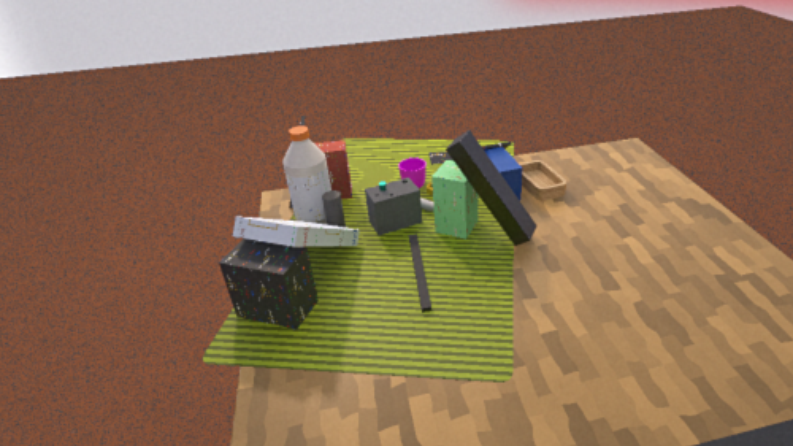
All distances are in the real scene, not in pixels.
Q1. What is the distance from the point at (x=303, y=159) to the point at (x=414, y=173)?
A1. 22 cm

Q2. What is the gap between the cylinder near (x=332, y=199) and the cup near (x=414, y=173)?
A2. 15 cm

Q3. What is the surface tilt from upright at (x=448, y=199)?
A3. 0°

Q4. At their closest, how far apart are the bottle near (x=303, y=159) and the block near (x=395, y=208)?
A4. 6 cm

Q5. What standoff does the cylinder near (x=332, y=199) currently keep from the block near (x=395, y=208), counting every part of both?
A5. 4 cm

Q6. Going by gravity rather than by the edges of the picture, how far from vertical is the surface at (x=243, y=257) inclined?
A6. 89°

